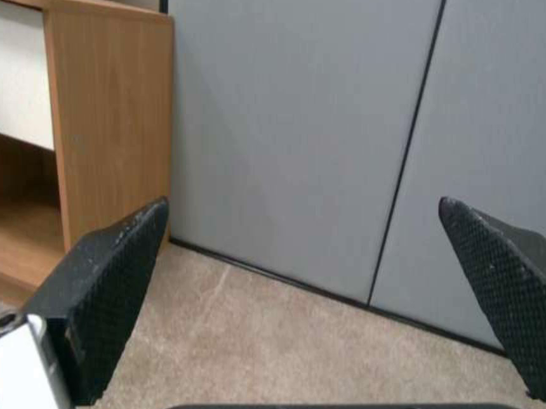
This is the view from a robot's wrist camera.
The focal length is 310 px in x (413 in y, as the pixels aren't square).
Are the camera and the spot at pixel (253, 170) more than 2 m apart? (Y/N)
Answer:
N
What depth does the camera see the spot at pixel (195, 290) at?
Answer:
73.0 cm
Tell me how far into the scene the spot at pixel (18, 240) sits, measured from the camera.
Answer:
68.4 cm
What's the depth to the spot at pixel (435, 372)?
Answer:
67.5 cm
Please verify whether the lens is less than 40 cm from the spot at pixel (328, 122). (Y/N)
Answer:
N
